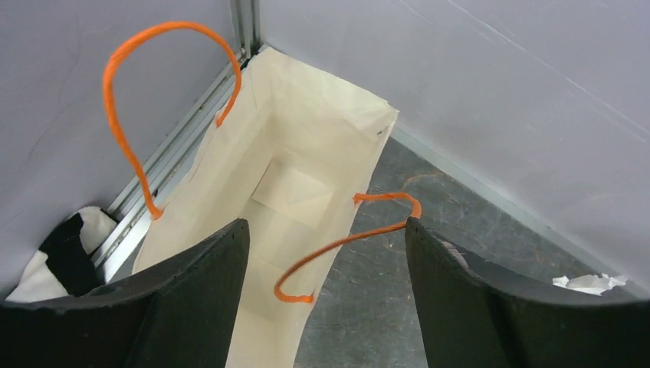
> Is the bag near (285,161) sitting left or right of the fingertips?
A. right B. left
B
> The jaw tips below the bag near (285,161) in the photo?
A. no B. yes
B
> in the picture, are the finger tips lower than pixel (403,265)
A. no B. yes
A
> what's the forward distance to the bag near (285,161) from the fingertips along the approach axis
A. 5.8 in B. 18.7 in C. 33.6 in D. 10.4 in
D
